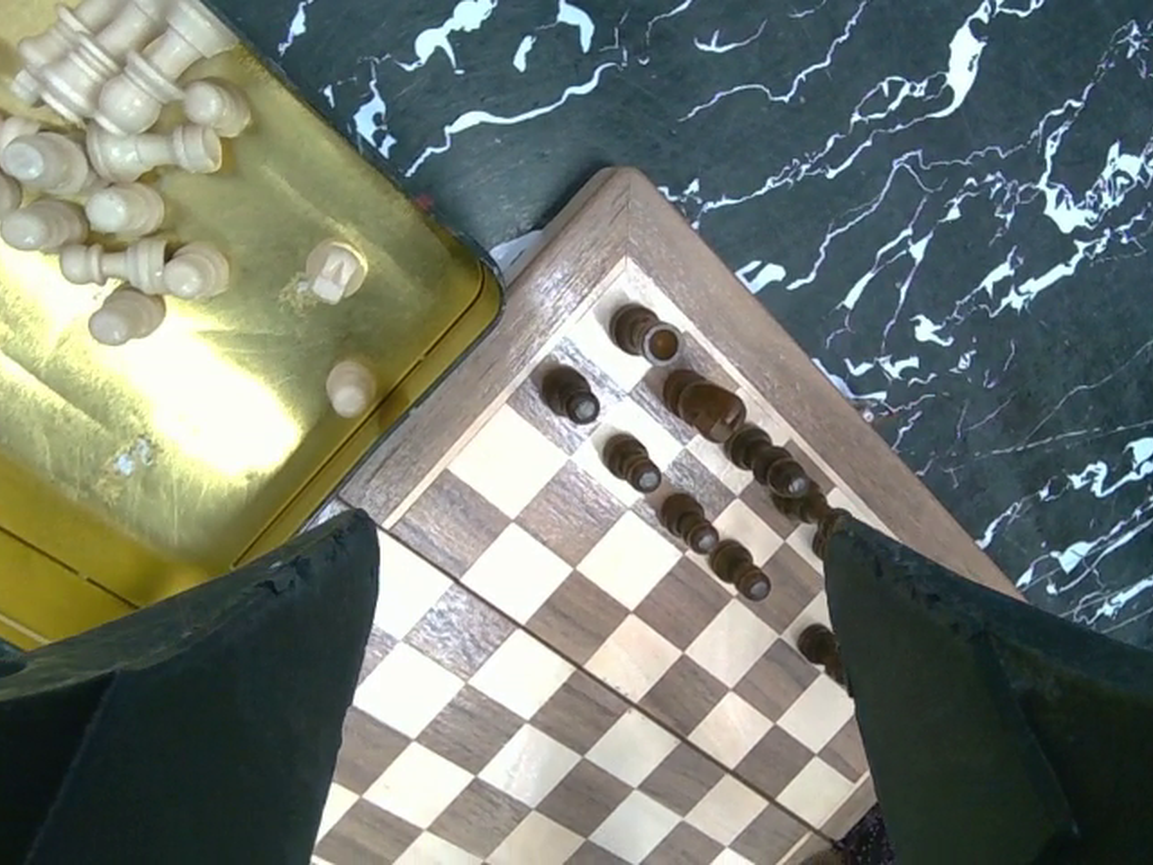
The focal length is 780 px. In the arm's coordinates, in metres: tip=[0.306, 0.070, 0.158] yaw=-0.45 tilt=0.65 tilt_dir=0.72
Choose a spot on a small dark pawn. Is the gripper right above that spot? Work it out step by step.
Small dark pawn: pixel (627, 460)
Where the gripper would land: (501, 397)
Gap right in the picture ≈ 0.040 m
Gap up in the picture ≈ -0.022 m
Picture right, in the arm's axes = (cos(yaw), sin(yaw)) = (cos(-0.45), sin(-0.45)) = (0.900, -0.435)
Picture up, in the arm's axes = (-sin(yaw), cos(yaw)) = (0.435, 0.900)
Move = gap right × picture right + gap up × picture up = 0.040 × (0.900, -0.435) + (-0.022) × (0.435, 0.900) = (0.026, -0.037) m
Target = tip + move = (0.306, 0.070) + (0.026, -0.037) = (0.332, 0.033) m
Distance to move = √(0.026² + (-0.037)²) = 0.045 m
Lined up (within 0.02 m)? 0.045 ≥ 0.02, so no
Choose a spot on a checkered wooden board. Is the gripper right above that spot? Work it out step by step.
Checkered wooden board: pixel (505, 766)
Where the gripper would land: (501, 397)
Gap right in the picture ≈ -0.003 m
Gap up in the picture ≈ -0.147 m
Picture right, in the arm's axes = (cos(yaw), sin(yaw)) = (cos(-0.45), sin(-0.45)) = (0.900, -0.435)
Picture up, in the arm's axes = (-sin(yaw), cos(yaw)) = (0.435, 0.900)
Move = gap right × picture right + gap up × picture up = -0.003 × (0.900, -0.435) + (-0.147) × (0.435, 0.900) = (-0.067, -0.131) m
Target = tip + move = (0.306, 0.070) + (-0.067, -0.131) = (0.239, -0.061) m
Distance to move = √((-0.067)² + (-0.131)²) = 0.147 m
Lined up (within 0.02 m)? 0.147 ≥ 0.02, so no
